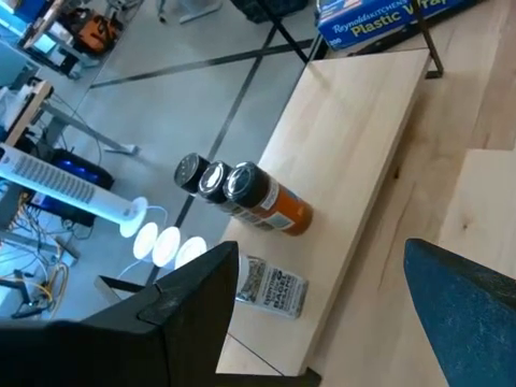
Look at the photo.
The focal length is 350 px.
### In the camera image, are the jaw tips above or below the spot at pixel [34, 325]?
above

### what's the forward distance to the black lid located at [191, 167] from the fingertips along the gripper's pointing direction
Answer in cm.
28.8 cm

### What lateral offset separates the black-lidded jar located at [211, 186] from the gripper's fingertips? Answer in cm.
left by 9.1 cm

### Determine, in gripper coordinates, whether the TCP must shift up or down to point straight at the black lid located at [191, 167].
down

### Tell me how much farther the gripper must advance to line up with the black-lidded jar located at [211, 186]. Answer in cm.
25.5 cm

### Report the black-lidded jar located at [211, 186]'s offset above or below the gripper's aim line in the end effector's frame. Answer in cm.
down by 6.1 cm

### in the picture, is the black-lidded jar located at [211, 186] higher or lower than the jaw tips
higher

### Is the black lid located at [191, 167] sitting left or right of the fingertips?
left

